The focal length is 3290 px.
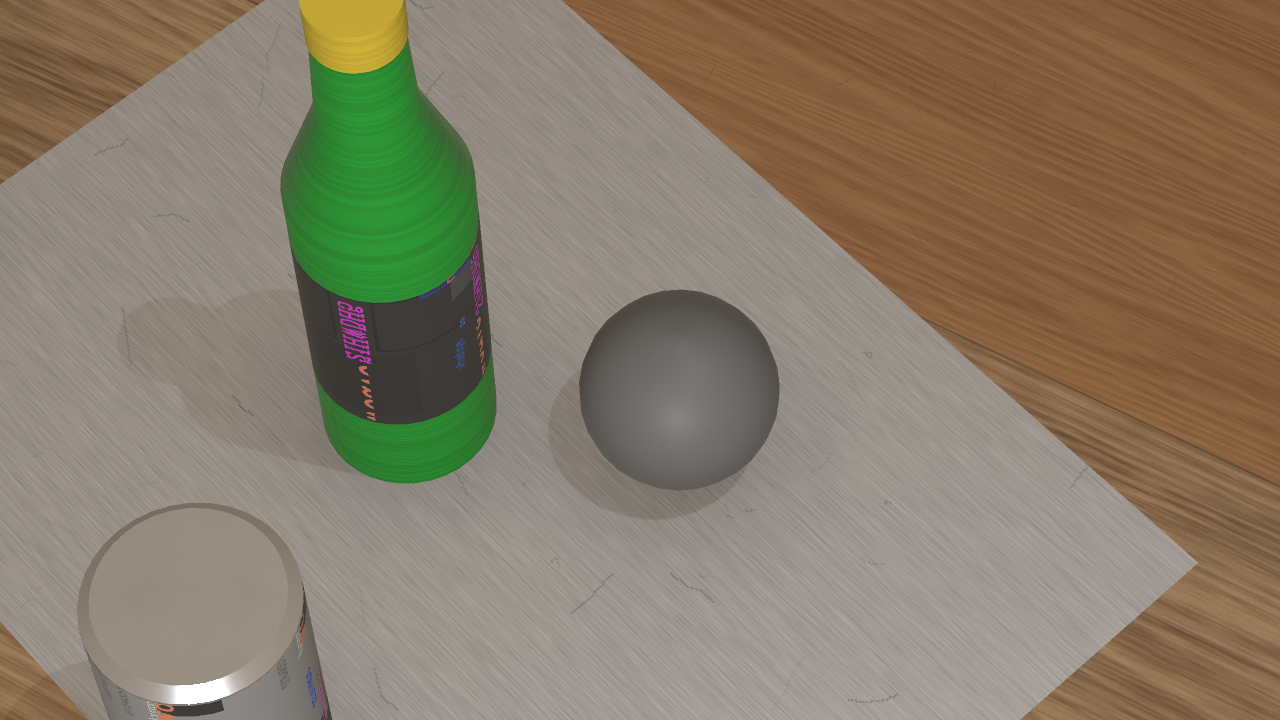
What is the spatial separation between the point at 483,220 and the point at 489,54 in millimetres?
73

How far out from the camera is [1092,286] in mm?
2251

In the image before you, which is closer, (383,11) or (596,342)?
(383,11)

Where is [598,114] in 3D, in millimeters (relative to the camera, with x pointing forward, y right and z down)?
(1193, -15, -89)

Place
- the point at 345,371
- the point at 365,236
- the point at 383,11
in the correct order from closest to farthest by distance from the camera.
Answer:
1. the point at 383,11
2. the point at 365,236
3. the point at 345,371

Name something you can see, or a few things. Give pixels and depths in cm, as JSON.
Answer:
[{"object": "bottle", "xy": [387, 253], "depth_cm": 99.5}]

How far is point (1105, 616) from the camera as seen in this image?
1.085m

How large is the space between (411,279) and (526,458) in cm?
12.9

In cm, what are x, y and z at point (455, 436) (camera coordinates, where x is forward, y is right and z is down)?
(109.9, -6.2, 2.6)

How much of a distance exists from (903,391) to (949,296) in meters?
1.125

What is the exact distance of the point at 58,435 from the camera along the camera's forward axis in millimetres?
1126

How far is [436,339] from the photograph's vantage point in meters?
1.043

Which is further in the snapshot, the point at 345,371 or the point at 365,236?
the point at 345,371

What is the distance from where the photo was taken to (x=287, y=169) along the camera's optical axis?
1.004 metres

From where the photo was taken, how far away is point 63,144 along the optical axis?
1.189 m

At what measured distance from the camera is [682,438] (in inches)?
41.88

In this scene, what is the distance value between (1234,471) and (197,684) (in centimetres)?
37.4

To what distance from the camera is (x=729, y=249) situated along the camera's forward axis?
116.2 cm
